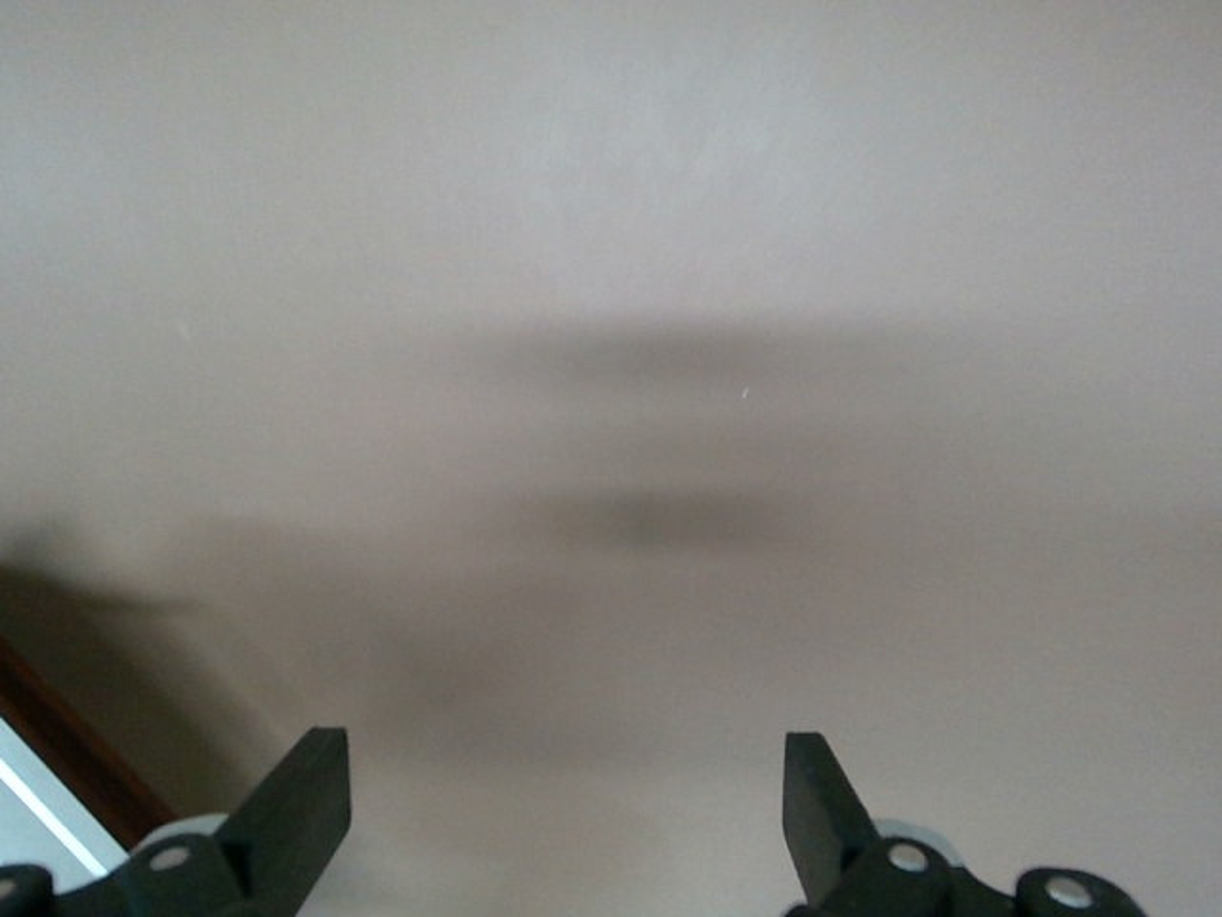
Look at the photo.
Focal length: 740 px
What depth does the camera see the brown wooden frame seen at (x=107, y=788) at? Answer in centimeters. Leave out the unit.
53.3
